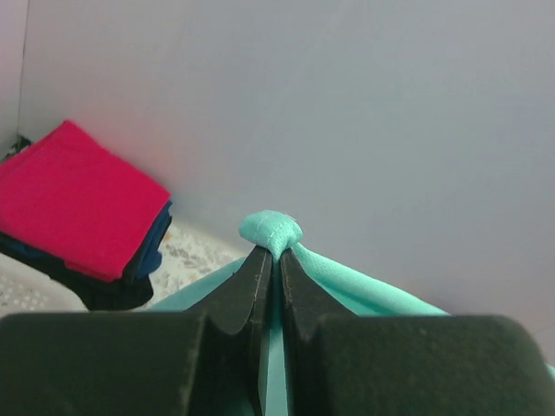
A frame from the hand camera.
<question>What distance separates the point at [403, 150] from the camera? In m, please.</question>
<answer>0.597 metres</answer>
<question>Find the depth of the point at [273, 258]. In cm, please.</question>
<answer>13.1 centimetres</answer>
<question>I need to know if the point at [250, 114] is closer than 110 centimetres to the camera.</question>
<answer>yes</answer>
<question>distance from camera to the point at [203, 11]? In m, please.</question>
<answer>0.496 metres</answer>
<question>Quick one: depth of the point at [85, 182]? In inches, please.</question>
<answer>23.3 inches</answer>
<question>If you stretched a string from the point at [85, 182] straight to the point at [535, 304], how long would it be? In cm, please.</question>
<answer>95.0 centimetres</answer>
